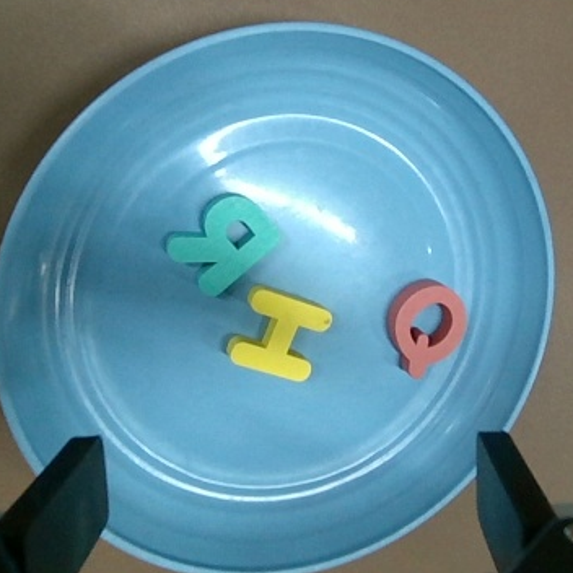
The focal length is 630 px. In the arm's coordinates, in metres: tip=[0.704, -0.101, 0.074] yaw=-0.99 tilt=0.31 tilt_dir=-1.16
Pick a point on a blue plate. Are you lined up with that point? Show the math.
Blue plate: pixel (393, 181)
Where the gripper would land: (247, 351)
Gap right in the image ≈ 0.059 m
Gap up in the image ≈ 0.058 m
Image right, in the arm's axes = (cos(yaw), sin(yaw)) = (cos(-0.99), sin(-0.99)) = (0.549, -0.836)
Image up, in the arm's axes = (-sin(yaw), cos(yaw)) = (0.836, 0.549)
Move = gap right · image right + gap up · image up = 0.059 · (0.549, -0.836) + 0.058 · (0.836, 0.549) = (0.081, -0.017) m
Goal = tip + move = (0.704, -0.101) + (0.081, -0.017) = (0.785, -0.118) m
Length of the move = √(0.081² + (-0.017)²) = 0.083 m
Lined up (within 0.02 m)? 0.083 ≥ 0.02, so no
